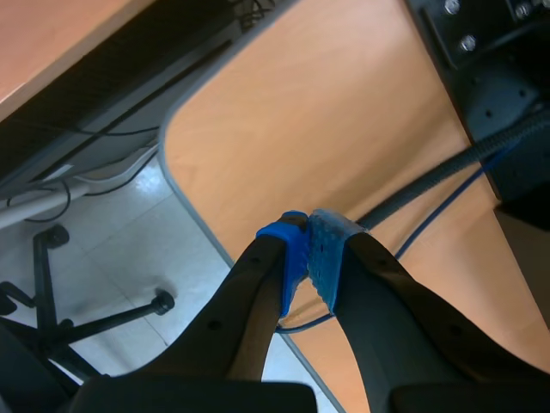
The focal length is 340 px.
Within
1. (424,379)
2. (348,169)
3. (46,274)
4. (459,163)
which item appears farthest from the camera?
(46,274)

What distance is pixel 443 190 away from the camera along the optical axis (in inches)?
12.06

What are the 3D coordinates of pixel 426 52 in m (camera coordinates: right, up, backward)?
(0.122, 0.132, -0.276)

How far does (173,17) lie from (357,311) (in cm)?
41.4

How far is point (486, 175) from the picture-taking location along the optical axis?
30.0 cm

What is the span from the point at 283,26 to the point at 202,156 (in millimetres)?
124

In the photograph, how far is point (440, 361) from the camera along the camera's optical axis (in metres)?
0.061

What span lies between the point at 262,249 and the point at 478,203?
28.3 centimetres

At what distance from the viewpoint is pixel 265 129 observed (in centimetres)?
28.8

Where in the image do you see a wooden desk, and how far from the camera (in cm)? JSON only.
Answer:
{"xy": [327, 111], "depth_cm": 28.6}

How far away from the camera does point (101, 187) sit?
101.5 cm

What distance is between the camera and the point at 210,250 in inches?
42.49

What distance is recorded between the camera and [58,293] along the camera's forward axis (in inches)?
43.93

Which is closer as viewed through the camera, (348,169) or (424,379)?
(424,379)

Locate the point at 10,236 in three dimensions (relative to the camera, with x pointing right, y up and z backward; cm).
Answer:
(-85.0, -7.4, -106.5)

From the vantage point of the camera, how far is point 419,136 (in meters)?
0.293

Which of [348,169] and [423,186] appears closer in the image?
[423,186]

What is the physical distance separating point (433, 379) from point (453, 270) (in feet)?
0.984
